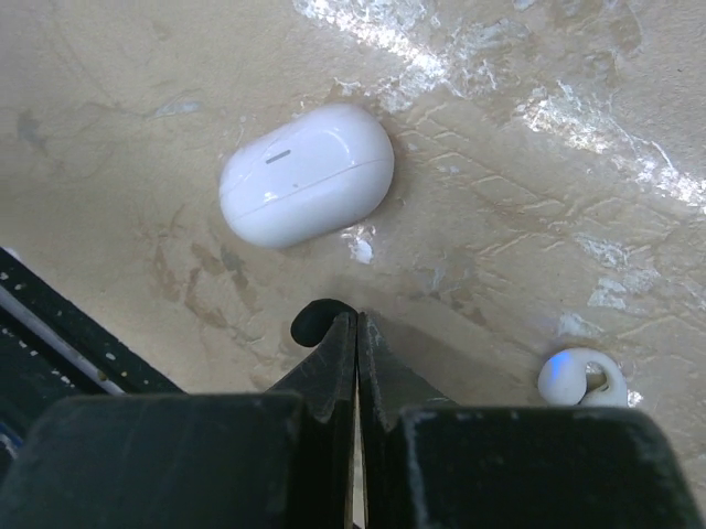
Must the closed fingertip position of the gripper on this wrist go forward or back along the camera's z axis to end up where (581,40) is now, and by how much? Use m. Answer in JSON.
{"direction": "back", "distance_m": 0.020}

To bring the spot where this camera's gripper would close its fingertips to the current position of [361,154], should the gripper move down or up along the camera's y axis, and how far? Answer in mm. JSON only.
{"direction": "up", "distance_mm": 54}

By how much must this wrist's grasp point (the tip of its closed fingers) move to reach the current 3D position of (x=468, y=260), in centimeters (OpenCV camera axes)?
(3.9, -2.2, 0.2)

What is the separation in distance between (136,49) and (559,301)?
198 mm

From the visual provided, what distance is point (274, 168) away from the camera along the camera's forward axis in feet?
0.471

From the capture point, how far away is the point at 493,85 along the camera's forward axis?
0.139 meters

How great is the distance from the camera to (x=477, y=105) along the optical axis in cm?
14.2

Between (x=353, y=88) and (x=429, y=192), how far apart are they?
1.83 inches

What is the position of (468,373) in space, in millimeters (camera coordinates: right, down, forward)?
(39, 37, 158)

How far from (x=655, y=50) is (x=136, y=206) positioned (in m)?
0.206

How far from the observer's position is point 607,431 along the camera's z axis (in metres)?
0.032

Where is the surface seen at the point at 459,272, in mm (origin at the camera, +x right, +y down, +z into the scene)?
(34, 1, 153)

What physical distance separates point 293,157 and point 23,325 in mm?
211

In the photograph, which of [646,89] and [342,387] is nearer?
[342,387]

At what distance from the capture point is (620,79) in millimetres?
127

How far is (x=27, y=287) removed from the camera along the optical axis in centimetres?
23.6

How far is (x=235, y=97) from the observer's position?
172 mm

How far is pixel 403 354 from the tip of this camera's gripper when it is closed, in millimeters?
28

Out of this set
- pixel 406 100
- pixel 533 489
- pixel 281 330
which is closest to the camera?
pixel 533 489

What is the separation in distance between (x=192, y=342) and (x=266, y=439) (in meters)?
0.184

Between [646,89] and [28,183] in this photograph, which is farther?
[28,183]

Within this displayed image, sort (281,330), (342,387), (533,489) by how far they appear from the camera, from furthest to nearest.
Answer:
(281,330), (342,387), (533,489)

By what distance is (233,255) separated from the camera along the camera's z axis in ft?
0.606

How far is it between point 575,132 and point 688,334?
0.235ft

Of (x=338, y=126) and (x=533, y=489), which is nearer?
(x=533, y=489)

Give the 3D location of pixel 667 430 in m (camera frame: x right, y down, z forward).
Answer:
(0.099, 0.052, 0.139)

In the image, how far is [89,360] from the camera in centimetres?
22.9
